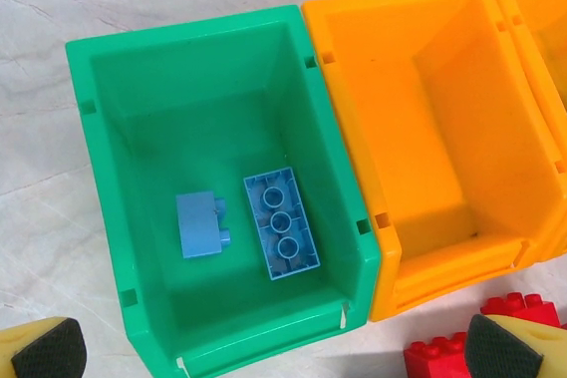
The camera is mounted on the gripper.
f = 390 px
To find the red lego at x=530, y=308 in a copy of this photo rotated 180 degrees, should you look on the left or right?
Left.
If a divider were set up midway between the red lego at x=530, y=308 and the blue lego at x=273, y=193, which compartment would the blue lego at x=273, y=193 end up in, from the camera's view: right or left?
Left.
